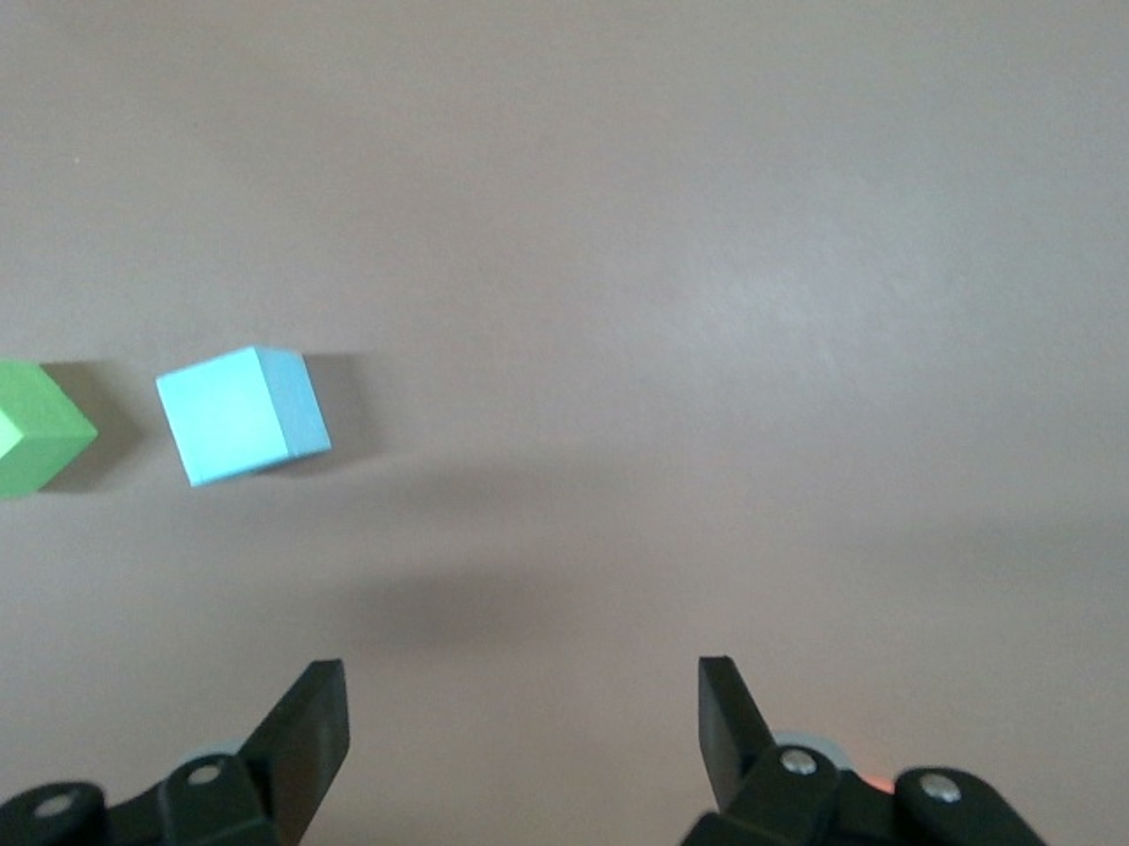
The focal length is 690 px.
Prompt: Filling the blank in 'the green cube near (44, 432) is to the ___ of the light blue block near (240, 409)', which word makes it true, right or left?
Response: left

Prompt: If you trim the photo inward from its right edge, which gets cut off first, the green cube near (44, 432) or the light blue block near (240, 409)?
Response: the light blue block

